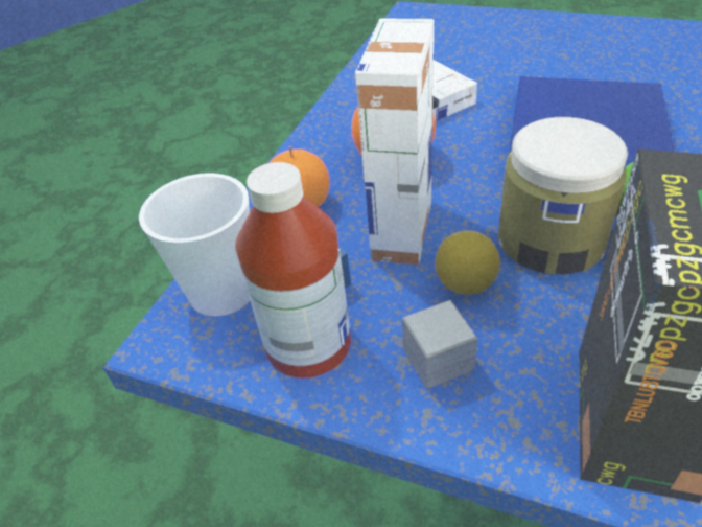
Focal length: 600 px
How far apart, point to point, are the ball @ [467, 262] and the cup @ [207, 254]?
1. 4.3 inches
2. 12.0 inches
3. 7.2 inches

3. 7.2 inches

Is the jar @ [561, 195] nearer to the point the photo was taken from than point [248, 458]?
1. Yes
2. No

1. Yes

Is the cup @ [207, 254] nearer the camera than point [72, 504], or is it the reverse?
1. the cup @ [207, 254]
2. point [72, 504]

1. the cup @ [207, 254]

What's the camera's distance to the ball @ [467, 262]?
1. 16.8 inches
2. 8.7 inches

1. 16.8 inches

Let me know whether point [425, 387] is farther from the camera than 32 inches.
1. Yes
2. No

2. No

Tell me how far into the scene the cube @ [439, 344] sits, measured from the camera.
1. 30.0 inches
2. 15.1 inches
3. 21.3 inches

2. 15.1 inches

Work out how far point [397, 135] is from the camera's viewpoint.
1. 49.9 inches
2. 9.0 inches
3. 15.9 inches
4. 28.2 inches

3. 15.9 inches

